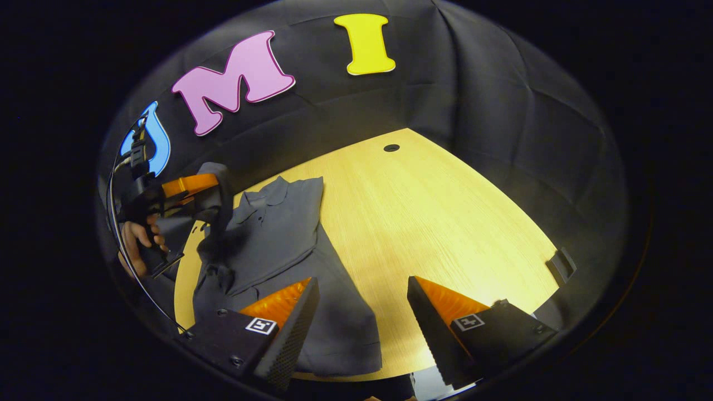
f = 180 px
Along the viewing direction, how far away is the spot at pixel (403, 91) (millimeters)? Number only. 487
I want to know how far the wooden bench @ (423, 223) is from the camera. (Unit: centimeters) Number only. 32.3
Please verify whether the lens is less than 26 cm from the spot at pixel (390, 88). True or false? false
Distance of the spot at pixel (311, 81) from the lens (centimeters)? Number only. 38.0
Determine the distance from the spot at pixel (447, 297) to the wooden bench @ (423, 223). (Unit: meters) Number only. 0.239
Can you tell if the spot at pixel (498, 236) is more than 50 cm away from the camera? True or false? false
